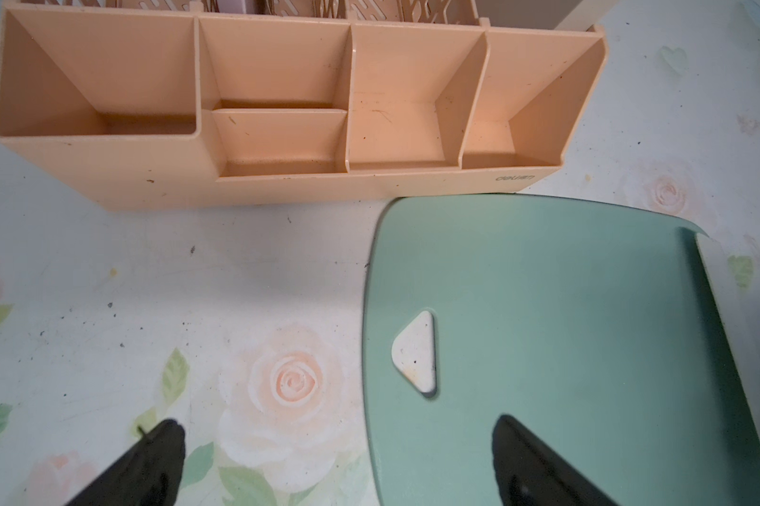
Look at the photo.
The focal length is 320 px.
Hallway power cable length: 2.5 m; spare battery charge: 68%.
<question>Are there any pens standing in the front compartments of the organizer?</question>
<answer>No, the front compartments have no pens in them.</answer>
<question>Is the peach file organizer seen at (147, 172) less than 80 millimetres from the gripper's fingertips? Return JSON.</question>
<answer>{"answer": false}</answer>
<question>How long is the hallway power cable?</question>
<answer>2.5 m</answer>
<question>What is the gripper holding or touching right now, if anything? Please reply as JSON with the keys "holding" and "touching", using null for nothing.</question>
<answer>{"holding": null, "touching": null}</answer>
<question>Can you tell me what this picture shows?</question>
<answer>A peach-colored desk organizer with open compartments sits on a floral-patterned surface beside a green mat with a small white rounded piece on it, with two dark gripper fingers at the bottom edge.</answer>
